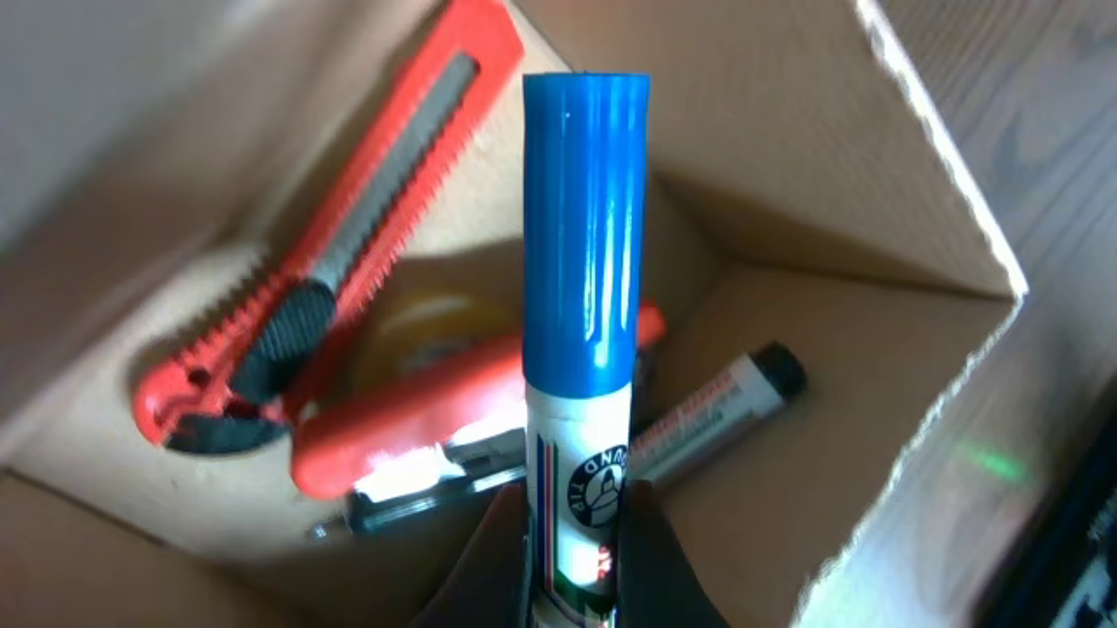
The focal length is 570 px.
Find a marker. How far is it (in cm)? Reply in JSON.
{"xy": [583, 107], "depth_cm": 6.2}
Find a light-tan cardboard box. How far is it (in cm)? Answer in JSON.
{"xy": [828, 250], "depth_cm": 15.4}
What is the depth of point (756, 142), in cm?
13.9
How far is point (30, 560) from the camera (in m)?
0.13
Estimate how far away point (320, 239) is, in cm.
15.3
